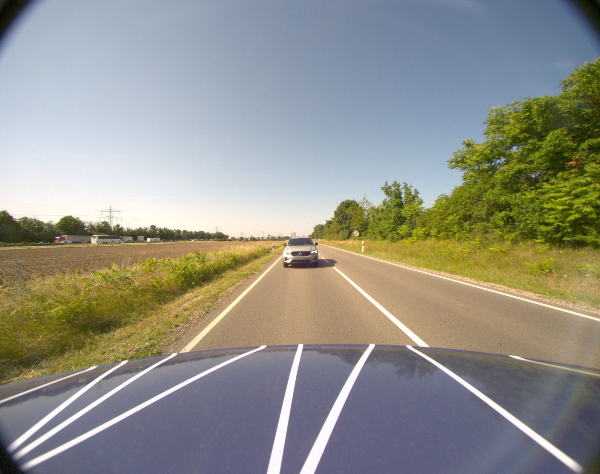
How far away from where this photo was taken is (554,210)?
23.6 ft

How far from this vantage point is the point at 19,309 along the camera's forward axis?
12.6ft

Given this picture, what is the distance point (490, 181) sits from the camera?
11350 millimetres

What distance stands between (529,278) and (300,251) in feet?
27.8

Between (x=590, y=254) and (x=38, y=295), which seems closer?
(x=38, y=295)

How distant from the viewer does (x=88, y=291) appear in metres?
5.38

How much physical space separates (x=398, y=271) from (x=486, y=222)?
6776 mm

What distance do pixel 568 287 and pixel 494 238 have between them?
5.03 metres

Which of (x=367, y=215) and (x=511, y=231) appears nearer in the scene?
(x=511, y=231)

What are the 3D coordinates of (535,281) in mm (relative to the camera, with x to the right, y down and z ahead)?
(7720, 1375, 6942)

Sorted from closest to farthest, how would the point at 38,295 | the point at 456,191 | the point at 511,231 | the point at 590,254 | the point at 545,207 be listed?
the point at 38,295, the point at 590,254, the point at 545,207, the point at 511,231, the point at 456,191

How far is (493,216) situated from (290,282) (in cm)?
1164

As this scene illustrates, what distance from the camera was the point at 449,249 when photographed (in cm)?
1228

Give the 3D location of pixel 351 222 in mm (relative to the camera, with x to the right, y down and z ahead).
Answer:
(10052, -3226, 41827)

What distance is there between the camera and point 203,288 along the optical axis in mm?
7756

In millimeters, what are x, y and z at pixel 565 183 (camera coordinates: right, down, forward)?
(9332, -1950, 7426)

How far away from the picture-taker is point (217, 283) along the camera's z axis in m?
8.43

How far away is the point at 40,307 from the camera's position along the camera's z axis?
4.16 m

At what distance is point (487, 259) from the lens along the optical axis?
9.30 m

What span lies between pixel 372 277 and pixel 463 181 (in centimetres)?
989

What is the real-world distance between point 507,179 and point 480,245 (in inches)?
127

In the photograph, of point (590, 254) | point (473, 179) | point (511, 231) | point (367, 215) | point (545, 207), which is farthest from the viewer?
point (367, 215)

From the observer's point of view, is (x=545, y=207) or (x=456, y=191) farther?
(x=456, y=191)
